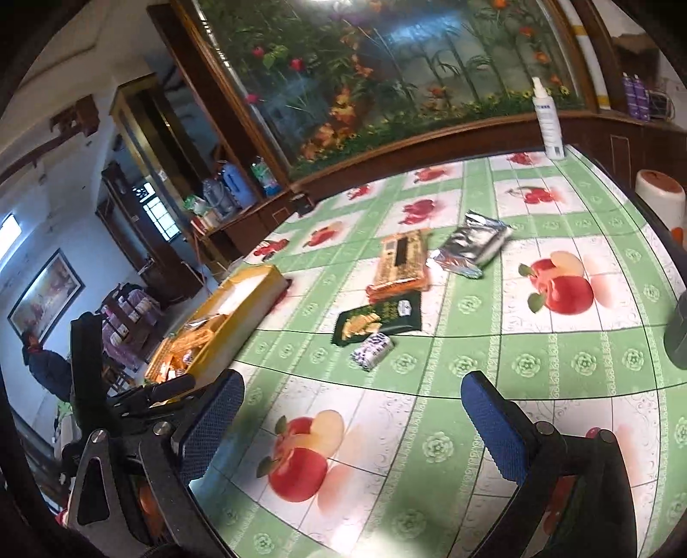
Which is closer to the camera if you compare the spot at pixel (525,255) and the spot at pixel (140,240)? The spot at pixel (525,255) is closest.
Please verify whether the lens is less than 0.6 m from the spot at pixel (293,114). nope
Estimate the distance from the camera to the spot at pixel (271,294). About 0.4 m from the camera.
the depth at the spot at pixel (230,194)? Looks like 1.7 m.
How far into the scene is the spot at pixel (177,126), counting from the camera? The camera is 1.7 m from the spot at pixel (177,126).
